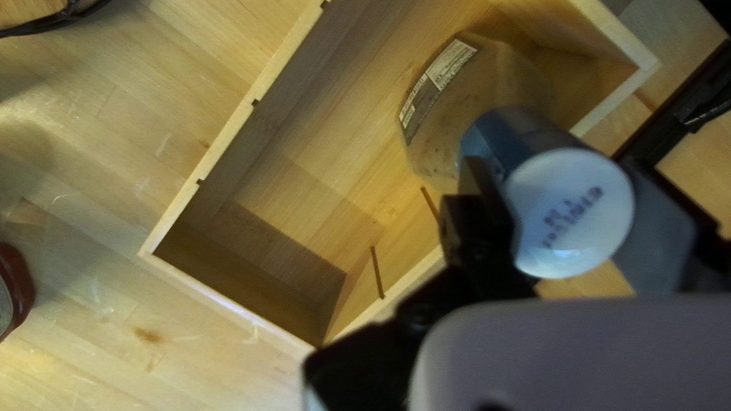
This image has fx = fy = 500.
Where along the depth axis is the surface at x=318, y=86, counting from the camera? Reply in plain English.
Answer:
It's roughly 33.9 cm from the lens.
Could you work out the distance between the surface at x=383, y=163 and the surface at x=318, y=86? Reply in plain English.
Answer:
Straight line: 7.3 cm.
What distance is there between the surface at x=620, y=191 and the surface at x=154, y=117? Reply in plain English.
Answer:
~30.4 cm
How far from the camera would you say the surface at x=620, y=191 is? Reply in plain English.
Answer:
Close to 15.0 cm.
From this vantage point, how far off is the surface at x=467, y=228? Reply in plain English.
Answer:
That's 13.6 cm.
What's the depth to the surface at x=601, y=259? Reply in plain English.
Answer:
The surface at x=601, y=259 sits about 15.8 cm away.
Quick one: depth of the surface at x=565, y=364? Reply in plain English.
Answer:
It's roughly 8.0 cm from the lens.
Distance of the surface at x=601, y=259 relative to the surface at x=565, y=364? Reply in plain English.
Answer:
It's about 8.9 cm.
